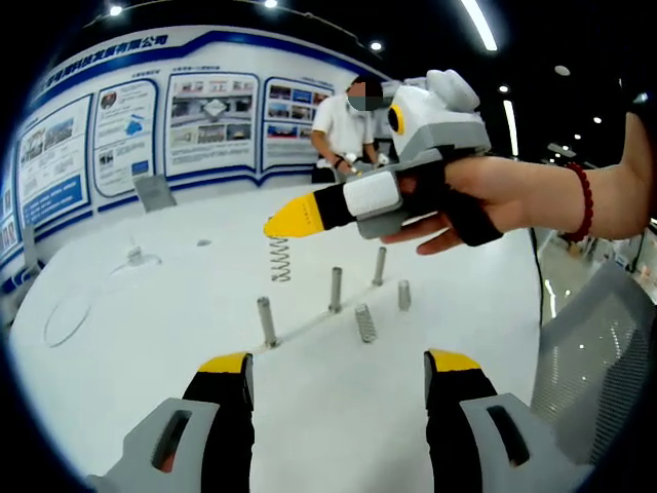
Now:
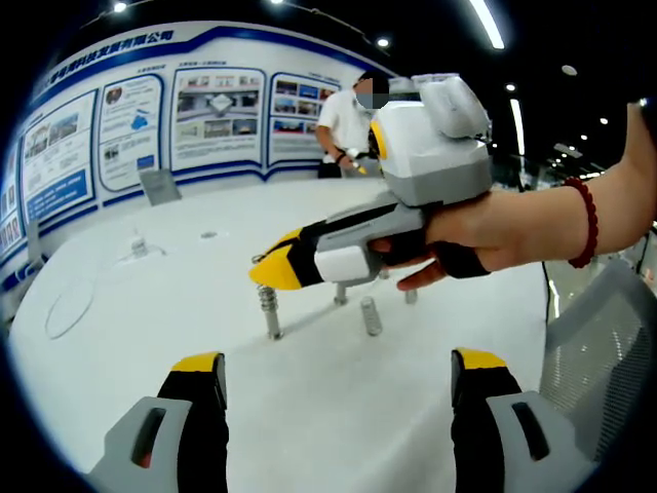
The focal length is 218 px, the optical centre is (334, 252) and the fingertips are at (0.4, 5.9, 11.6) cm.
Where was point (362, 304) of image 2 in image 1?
[357, 311]
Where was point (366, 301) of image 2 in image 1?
[361, 308]
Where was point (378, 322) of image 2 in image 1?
[372, 329]
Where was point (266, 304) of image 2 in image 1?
[262, 312]
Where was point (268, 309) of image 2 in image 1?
[264, 317]
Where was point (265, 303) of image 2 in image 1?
[261, 311]
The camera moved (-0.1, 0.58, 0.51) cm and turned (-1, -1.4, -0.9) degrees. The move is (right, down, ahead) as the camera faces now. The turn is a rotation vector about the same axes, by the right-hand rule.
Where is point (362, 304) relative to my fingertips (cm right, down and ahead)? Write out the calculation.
Same point in image 1: (357, 311)
Lens distortion: small
Without the rotation = (357, 311) rotated by (1, 1.4, 0.9) degrees = (361, 307)
Parallax in y = 307 - 304 = 3 px, too small to triangulate
Estimated depth ~ 24.9 cm
Right of the camera ~ 3.3 cm
Down from the camera ~ 6.2 cm
Offset = (right, down, depth) - fingertips = (3.3, 6.2, 24.9) - (0.4, 5.9, 11.6) = (2.9, 0.3, 13.3) cm
Between the fingers? no
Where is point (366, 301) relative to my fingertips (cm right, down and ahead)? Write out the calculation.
Same point in image 1: (361, 308)
Lens distortion: small
Without the rotation = (361, 308) rotated by (1, 1.4, 0.9) degrees = (365, 305)
Parallax in y = 305 - 301 = 4 px, too small to triangulate
Estimated depth ~ 25.2 cm
Right of the camera ~ 3.8 cm
Down from the camera ~ 5.9 cm
Offset = (right, down, depth) - fingertips = (3.8, 5.9, 25.2) - (0.4, 5.9, 11.6) = (3.4, 0.0, 13.6) cm
Between the fingers? no
